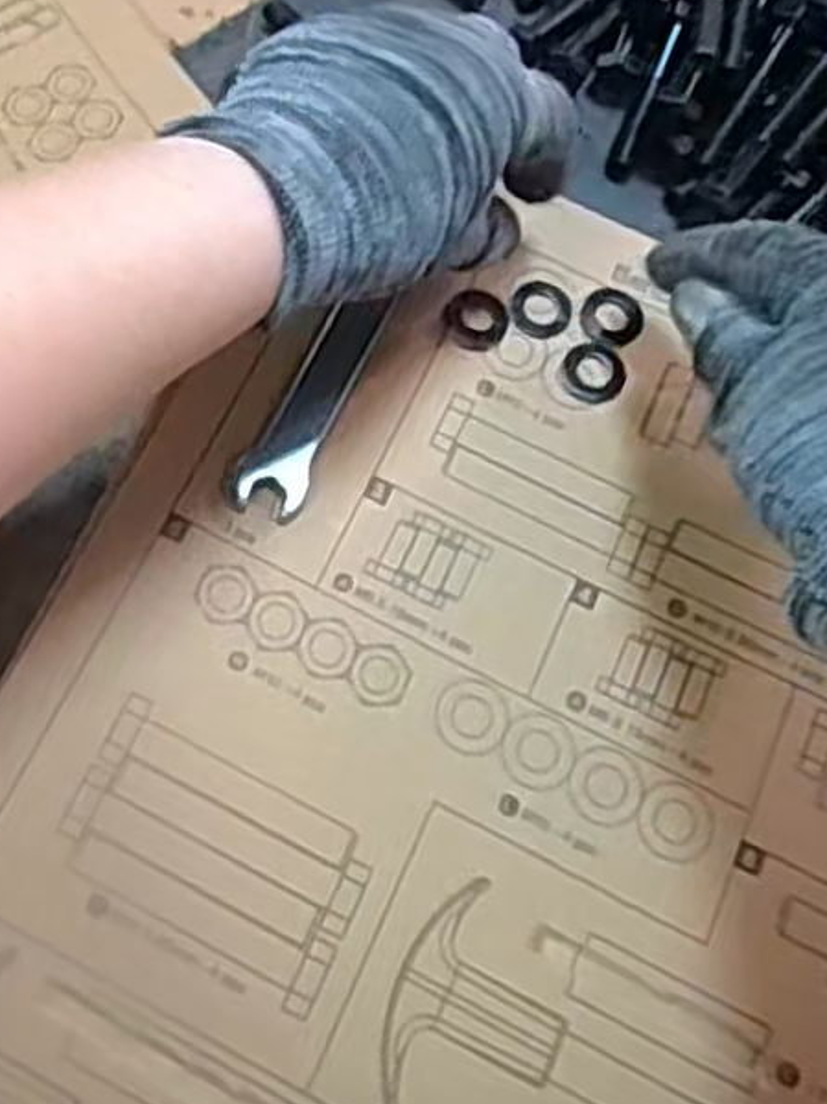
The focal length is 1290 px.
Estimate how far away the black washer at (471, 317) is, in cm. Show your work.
Opposite edges: (442, 321), (509, 321)
Actual span ≈ 2.1 cm
Span in the image = 509 - 442 = 67 px
Distance = focal length · actual span / span in the image = 1290 · 2.1 / 67 = 40.4 cm
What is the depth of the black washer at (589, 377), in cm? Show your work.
Opposite edges: (559, 373), (626, 373)
Actual span ≈ 2.0 cm
Span in the image = 626 - 559 = 67 px
Distance = focal length · actual span / span in the image = 1290 · 2.0 / 67 = 38.5 cm
